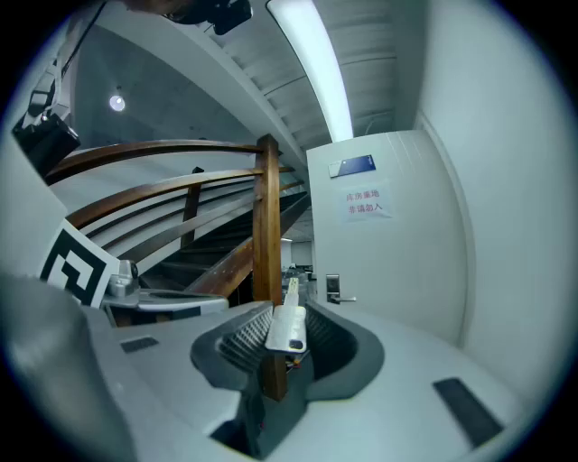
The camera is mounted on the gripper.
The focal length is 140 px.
From where the picture was taken, pixel (308, 180) is about 1.88 meters away.
The camera sees pixel (180, 169) at a depth of 1.52 meters.
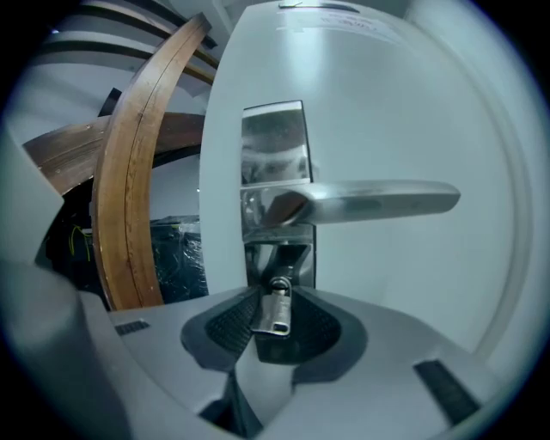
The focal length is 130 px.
From where the picture was taken, pixel (188, 114) is about 0.53 meters away.
The camera sees the lock cylinder at (279, 283) at a depth of 0.11 meters.
